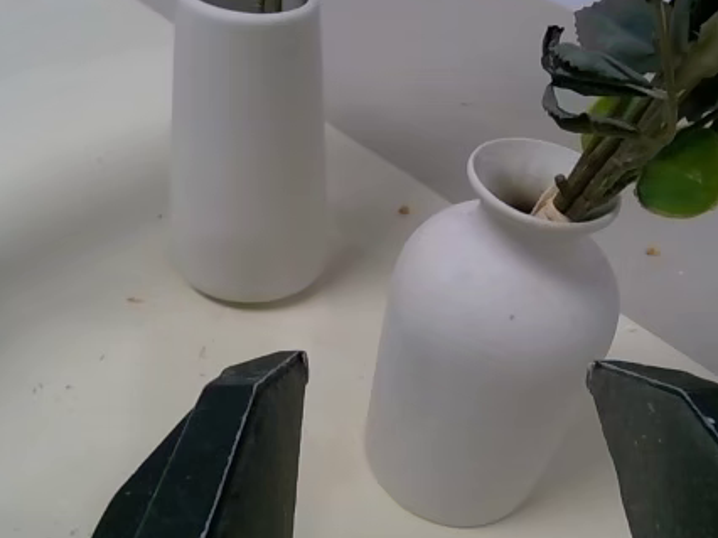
Tell me: pixel column 575, row 321 or pixel column 48, row 324, which is nearer the camera? Reply in plain English.

In the comparison between pixel column 575, row 321 and pixel column 48, row 324, the closer to the camera is pixel column 575, row 321.

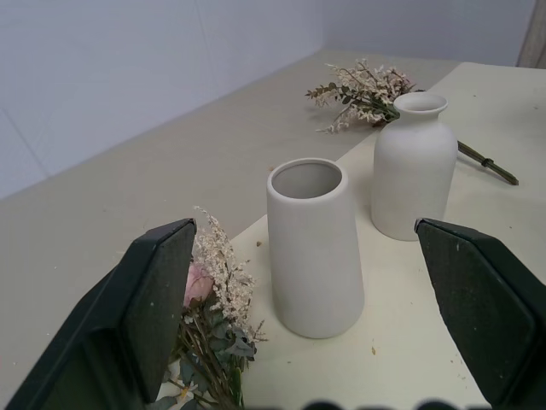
Tell me: pixel column 450, row 134 or pixel column 357, row 155, which is nearer the camera? Reply in plain English.

In the comparison between pixel column 450, row 134 and pixel column 357, row 155, the closer to the camera is pixel column 450, row 134.

